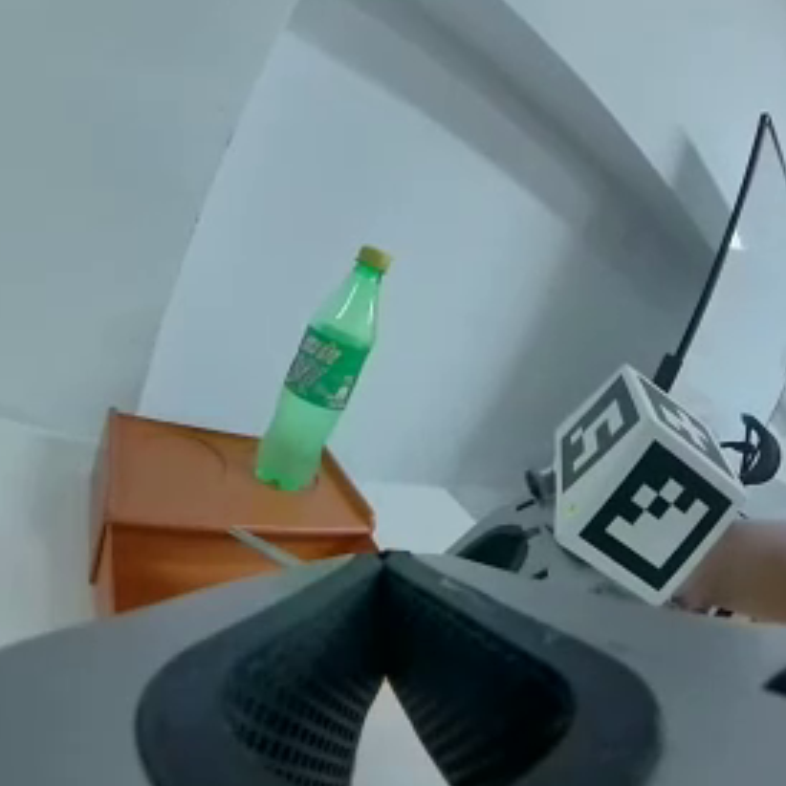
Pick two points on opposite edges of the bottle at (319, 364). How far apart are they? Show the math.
Real size ≈ 6.1 cm
Edges: (293, 353), (356, 381)
Apparent size = √((356 − 293)² + (381 − 353)²) = 69 px
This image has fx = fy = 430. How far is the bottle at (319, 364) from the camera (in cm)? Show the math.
Distance = focal length × real size ÷ apparent size = 430 × 6.1 ÷ 69 = 38.0 cm
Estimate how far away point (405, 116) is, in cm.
66.4
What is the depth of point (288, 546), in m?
0.354
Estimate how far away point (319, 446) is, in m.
0.403
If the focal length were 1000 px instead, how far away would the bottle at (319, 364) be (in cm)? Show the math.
Distance = focal length × real size ÷ apparent size = 1000 × 6.1 ÷ 69 = 88.4 cm
